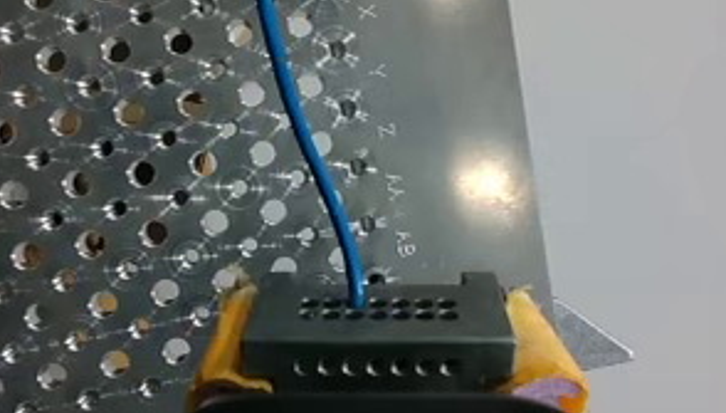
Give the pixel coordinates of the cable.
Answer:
[302, 132]

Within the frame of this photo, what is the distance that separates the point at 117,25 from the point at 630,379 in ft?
0.741

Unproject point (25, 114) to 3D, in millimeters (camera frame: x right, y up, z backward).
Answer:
(-107, 29, -238)

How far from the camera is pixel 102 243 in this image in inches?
9.55

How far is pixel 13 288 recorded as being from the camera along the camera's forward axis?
0.787 feet

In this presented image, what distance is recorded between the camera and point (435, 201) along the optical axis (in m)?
0.257

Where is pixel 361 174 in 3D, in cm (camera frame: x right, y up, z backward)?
(0.0, 1.1, -25.3)

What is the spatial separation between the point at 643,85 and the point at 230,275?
168mm

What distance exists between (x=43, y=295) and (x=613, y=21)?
223mm

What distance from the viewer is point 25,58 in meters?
0.237

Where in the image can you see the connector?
(376, 332)

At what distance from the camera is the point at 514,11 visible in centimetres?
27.3

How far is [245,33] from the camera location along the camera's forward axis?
24.6 cm

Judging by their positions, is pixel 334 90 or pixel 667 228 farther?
pixel 667 228

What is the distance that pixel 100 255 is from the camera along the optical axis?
9.56 inches

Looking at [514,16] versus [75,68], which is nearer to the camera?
[75,68]

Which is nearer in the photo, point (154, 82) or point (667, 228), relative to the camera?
point (154, 82)

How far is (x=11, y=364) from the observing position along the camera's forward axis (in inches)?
9.48
